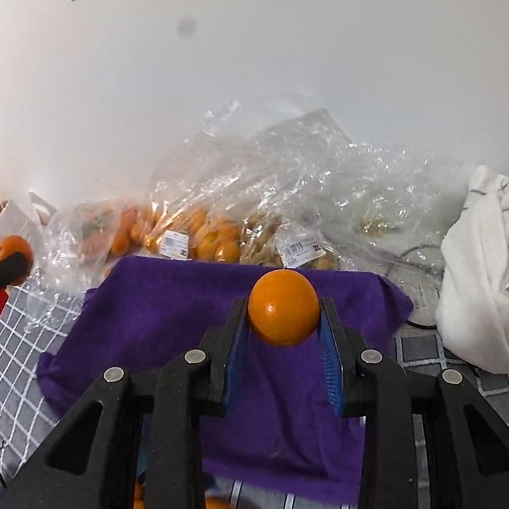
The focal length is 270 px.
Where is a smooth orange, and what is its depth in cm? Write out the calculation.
Pixel: (283, 302)
Endpoints: (247, 307), (318, 307)
Size in the image = 318 - 247 = 71 px
Physical size ~ 2.9 cm
Depth = focal length * physical size / size in the image = 270 * 2.9 / 71 = 11.0 cm
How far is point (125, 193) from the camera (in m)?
0.46
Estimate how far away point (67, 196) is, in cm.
48.9
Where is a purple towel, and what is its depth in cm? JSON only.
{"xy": [283, 438], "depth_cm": 17.0}
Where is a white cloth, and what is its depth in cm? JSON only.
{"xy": [494, 251], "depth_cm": 19.7}
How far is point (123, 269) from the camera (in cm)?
31.8
